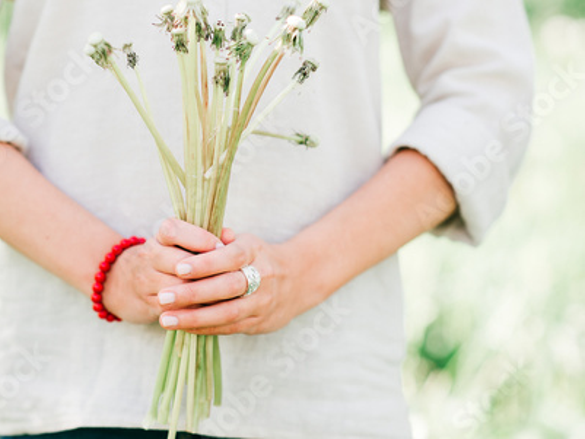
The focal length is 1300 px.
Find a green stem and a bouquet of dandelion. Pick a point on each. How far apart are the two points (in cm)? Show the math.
Green stem: pixel (148, 123), depth ≈ 105.9 cm
Bouquet of dandelion: pixel (209, 155), depth ≈ 106.6 cm
Gap across the image ≈ 5.6 cm
Depth gap = 106.6 - 105.9 = 0.7 cm
Distance = sqrt(gap across the image^2 + depth gap^2) = sqrt(5.6^2 + 0.7^2) = 5.6 cm
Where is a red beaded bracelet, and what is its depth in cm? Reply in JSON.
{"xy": [105, 272], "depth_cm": 110.9}
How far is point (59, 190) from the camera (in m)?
1.161
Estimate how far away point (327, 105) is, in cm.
119.3
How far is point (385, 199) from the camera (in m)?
1.180
